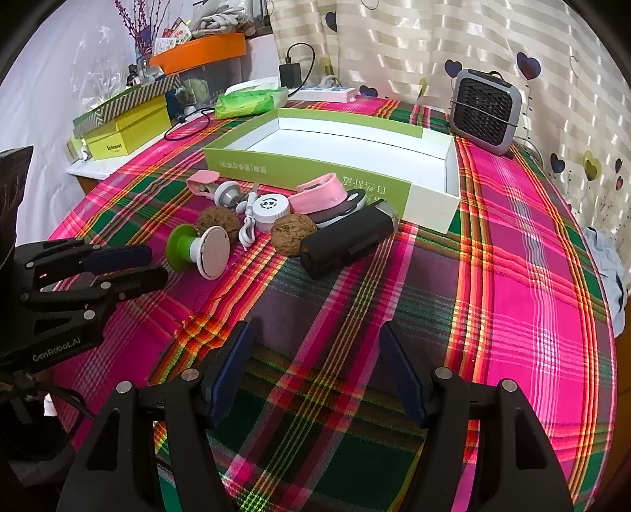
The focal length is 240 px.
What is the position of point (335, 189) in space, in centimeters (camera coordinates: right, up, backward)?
(1.4, 5.1, -16.1)

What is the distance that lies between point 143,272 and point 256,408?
111 mm

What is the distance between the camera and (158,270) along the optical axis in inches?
5.54

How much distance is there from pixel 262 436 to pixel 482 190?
29.7 centimetres

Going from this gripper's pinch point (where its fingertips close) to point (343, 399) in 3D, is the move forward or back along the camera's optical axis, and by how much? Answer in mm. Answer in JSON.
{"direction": "back", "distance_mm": 25}

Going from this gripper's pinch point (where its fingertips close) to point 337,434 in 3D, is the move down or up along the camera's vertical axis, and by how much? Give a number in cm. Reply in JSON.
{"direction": "down", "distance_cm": 4.3}

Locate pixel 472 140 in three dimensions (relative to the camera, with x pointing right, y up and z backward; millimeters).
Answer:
(266, 208, -305)

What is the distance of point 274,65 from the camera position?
518 mm

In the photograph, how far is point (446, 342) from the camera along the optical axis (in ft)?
0.392

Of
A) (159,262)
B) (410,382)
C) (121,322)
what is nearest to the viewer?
(410,382)

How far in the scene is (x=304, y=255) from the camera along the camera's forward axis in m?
0.140

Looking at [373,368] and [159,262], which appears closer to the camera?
[373,368]

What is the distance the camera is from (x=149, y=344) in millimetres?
123

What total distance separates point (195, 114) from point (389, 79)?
1.612 feet

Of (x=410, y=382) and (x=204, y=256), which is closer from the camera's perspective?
(x=410, y=382)

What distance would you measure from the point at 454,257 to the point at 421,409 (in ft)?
0.423

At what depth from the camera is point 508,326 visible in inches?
4.69

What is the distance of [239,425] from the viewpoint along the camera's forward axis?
0.096m

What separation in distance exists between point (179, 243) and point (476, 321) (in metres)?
0.198

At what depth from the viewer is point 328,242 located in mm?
137

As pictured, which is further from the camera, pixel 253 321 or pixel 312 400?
pixel 253 321

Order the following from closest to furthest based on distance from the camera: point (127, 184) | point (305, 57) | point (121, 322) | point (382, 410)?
1. point (382, 410)
2. point (121, 322)
3. point (127, 184)
4. point (305, 57)

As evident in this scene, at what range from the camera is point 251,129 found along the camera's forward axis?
270 millimetres

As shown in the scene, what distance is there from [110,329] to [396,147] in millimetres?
352

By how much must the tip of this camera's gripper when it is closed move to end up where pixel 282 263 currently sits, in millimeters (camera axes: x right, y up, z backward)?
(-23, 37, -32)

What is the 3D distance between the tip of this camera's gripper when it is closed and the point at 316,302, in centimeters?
1.9

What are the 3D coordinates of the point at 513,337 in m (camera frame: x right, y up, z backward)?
(0.130, -0.048, -0.114)
